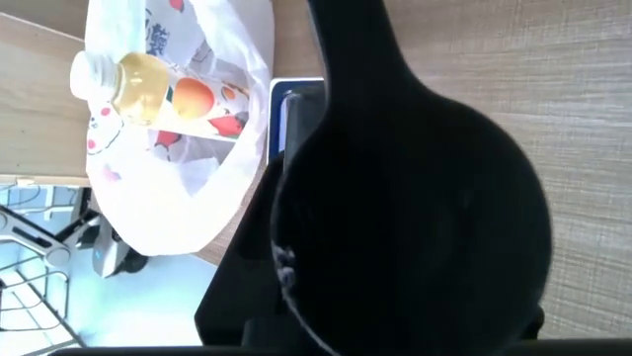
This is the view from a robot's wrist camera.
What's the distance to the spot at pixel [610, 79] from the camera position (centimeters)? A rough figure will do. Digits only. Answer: 20
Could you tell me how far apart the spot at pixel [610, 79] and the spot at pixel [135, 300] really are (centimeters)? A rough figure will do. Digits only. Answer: 223
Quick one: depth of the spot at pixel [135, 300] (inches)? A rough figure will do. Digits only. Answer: 74
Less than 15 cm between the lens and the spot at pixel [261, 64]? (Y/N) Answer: N
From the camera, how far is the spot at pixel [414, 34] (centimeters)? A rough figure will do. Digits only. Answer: 27
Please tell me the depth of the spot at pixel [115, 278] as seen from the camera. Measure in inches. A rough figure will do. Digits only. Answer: 80
